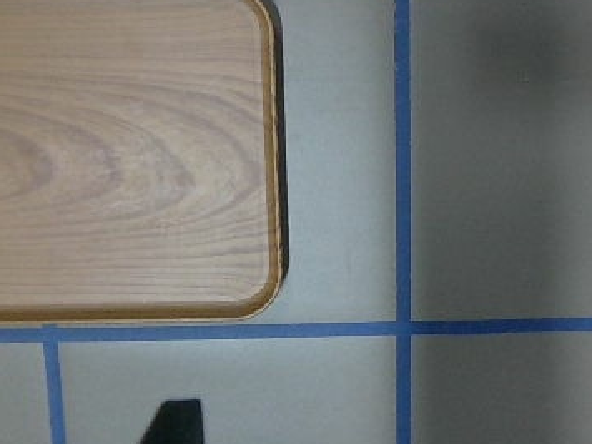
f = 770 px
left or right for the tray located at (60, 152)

left

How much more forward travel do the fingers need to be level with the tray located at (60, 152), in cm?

34.8

